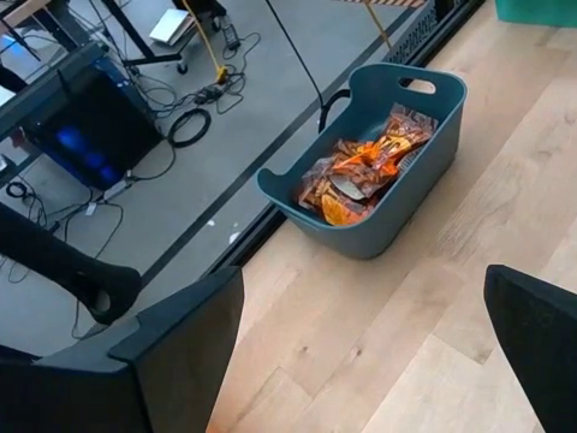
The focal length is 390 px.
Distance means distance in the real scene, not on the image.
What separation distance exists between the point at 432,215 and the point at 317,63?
2151 millimetres

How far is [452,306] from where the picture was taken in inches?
12.62

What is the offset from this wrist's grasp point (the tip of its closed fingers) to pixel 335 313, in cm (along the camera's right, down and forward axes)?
(2.5, 7.1, 25.5)

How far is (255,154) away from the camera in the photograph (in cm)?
200.3

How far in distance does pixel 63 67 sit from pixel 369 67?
2135 mm

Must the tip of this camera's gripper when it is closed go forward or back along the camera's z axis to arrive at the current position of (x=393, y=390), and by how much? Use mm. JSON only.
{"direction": "forward", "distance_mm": 195}

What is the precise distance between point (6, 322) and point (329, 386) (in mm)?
2219

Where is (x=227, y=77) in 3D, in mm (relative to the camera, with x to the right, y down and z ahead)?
(-391, -909, 2604)

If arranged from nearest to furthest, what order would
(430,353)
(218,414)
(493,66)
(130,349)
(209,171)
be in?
1. (130,349)
2. (430,353)
3. (218,414)
4. (493,66)
5. (209,171)

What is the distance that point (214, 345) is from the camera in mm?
89

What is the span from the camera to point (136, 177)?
7.629ft

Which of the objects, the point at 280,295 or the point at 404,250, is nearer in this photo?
the point at 404,250

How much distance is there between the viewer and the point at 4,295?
84.61 inches

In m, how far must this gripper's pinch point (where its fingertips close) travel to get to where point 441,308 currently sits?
0.250

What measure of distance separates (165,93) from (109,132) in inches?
26.87

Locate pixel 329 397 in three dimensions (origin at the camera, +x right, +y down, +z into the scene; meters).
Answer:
(0.035, 0.151, 0.320)

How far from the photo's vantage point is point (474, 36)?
51.5 centimetres

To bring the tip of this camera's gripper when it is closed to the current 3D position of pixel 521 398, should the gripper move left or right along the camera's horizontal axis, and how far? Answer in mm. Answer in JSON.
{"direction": "right", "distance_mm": 147}

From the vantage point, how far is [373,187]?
370 mm

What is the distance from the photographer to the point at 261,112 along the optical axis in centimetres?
221.9

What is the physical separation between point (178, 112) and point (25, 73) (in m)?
0.888

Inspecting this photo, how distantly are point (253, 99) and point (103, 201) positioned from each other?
103.7cm

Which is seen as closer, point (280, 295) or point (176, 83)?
point (280, 295)

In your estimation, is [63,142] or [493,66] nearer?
[493,66]

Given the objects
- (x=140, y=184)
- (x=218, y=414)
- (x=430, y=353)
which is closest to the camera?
(x=430, y=353)

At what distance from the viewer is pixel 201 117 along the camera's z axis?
2426mm

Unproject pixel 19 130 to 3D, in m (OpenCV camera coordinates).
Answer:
(-1.503, -0.483, 2.323)
